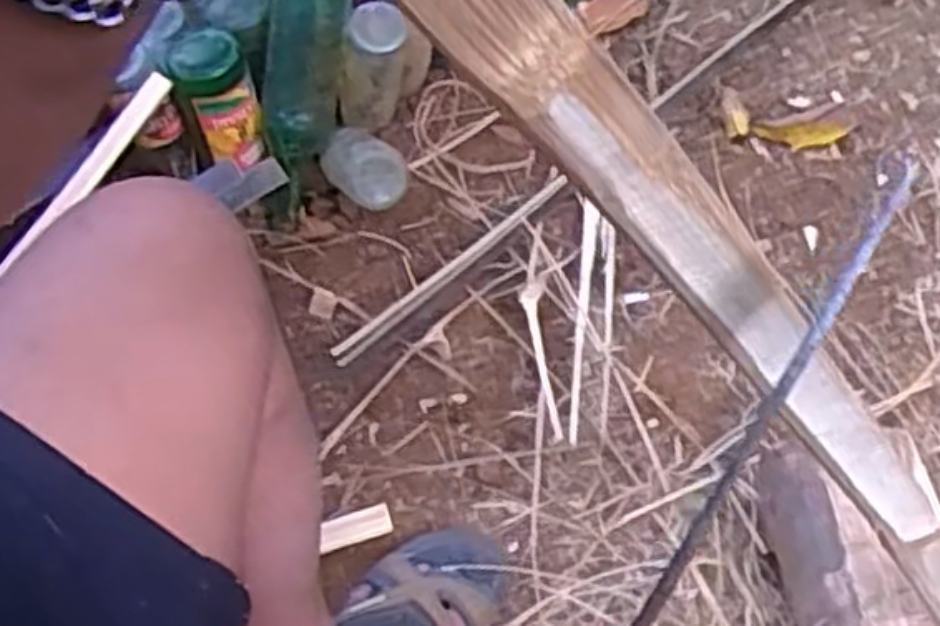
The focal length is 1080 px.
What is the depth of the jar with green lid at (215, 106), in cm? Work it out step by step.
Endpoints: (188, 31), (254, 165)
Physical size: about 14.4 cm
Size in pixels = sqrt((254 - 188)^2 + (165 - 31)^2) = 149 px
Depth = focal length * physical size / size in pixels = 1080 * 14.4 / 149 = 104.4 cm
